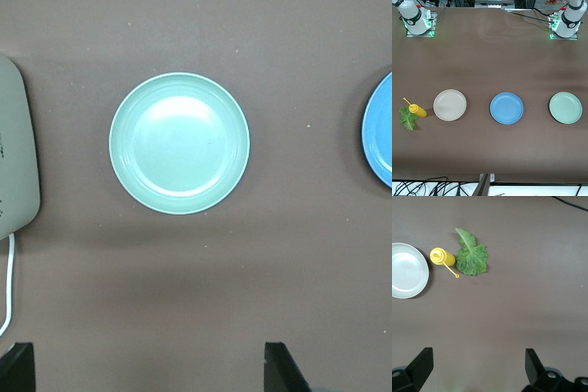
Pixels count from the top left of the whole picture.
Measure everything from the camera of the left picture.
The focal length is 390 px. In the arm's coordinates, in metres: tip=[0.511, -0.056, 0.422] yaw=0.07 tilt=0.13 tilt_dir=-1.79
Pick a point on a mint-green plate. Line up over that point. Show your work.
Mint-green plate: pixel (179, 142)
Spot straight below the gripper: (178, 184)
Offset right in the picture ≈ 0.002 m
Offset up in the picture ≈ 0.061 m
Picture right, in the arm's axes = (cos(yaw), sin(yaw)) = (cos(0.07), sin(0.07)) = (0.998, 0.070)
Picture up, in the arm's axes = (-sin(yaw), cos(yaw)) = (-0.070, 0.998)
Move = offset right × picture right + offset up × picture up = 0.002 × (0.998, 0.070) + 0.061 × (-0.070, 0.998) = (-0.002, 0.061) m
Goal = tip + move = (0.511, -0.056) + (-0.002, 0.061) = (0.509, 0.005) m
Distance to move = √((-0.002)² + 0.061²) = 0.061 m
Lined up before moving (within 0.02 m)? 0.061 ≥ 0.02, so no
